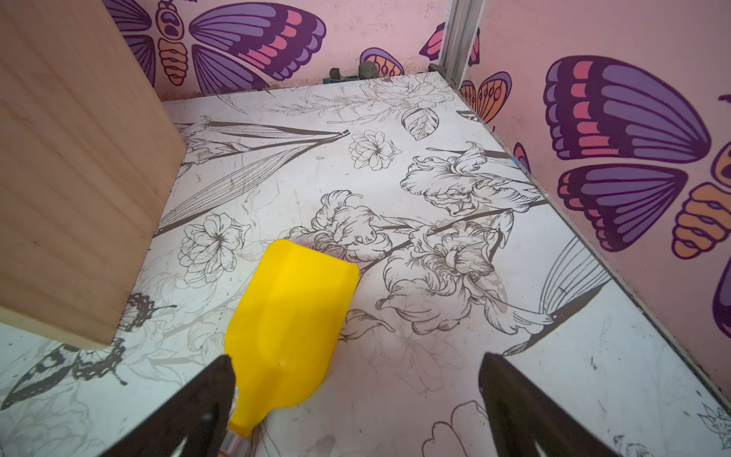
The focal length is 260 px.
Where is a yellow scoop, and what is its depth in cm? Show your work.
Position in the image: (285, 326)
Opposite edges: (229, 325), (330, 361)
Size in the image = √((330 − 229)² + (361 − 325)²) = 107 px
Real size ≈ 6.6 cm
Distance = focal length × real size ÷ size in the image = 260 × 6.6 ÷ 107 = 16.0 cm
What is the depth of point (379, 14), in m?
0.365
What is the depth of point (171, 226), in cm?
22.1
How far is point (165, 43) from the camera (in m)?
0.338
